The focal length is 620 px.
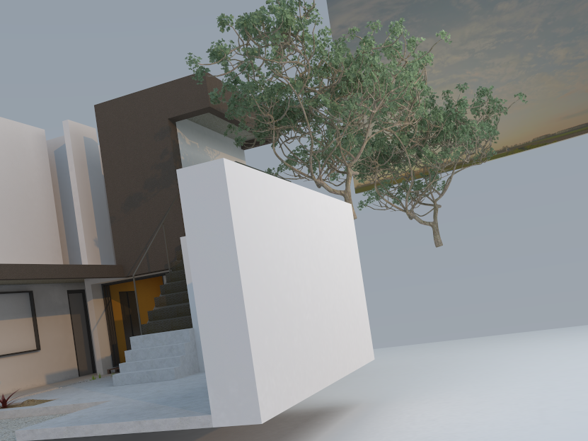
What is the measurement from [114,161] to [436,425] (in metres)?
9.19

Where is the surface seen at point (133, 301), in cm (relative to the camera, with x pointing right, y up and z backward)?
(-397, -198, -1525)

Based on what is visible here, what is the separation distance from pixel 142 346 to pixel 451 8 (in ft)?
57.4

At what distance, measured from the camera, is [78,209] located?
14120 millimetres

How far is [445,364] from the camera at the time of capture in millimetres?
12250

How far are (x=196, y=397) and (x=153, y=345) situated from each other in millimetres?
3566

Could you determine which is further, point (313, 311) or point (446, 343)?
point (446, 343)

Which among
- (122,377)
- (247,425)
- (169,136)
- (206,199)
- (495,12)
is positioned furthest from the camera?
(495,12)

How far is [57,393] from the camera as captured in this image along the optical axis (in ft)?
32.5

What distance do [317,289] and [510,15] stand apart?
681 inches

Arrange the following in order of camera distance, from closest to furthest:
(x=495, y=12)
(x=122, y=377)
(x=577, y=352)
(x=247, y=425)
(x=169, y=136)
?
(x=247, y=425) → (x=122, y=377) → (x=577, y=352) → (x=169, y=136) → (x=495, y=12)

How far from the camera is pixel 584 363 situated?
32.8 ft

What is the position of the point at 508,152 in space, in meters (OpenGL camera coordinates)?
(7.14, 2.23, -21.29)

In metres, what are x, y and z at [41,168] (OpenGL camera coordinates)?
(-5.77, 1.17, -14.41)

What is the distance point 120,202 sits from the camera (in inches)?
526

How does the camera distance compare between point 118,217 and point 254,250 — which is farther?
point 118,217

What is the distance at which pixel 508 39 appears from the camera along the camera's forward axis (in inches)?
842

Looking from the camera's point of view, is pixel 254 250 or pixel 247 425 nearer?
pixel 254 250

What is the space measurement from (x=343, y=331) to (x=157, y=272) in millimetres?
6545

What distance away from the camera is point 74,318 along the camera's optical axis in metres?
14.4

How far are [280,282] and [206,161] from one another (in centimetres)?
846

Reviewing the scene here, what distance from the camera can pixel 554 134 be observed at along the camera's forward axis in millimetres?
20306

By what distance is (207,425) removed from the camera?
17.9 ft
